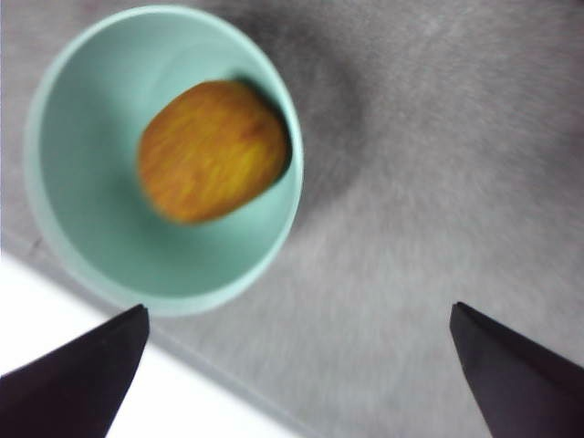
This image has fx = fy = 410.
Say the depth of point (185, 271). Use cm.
19.4 centimeters
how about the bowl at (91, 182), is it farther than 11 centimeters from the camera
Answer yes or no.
yes
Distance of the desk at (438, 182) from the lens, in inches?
7.8 inches
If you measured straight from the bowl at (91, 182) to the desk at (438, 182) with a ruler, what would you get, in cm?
16.6 centimeters
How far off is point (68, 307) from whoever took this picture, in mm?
260 millimeters
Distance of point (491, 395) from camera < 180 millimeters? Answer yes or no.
yes
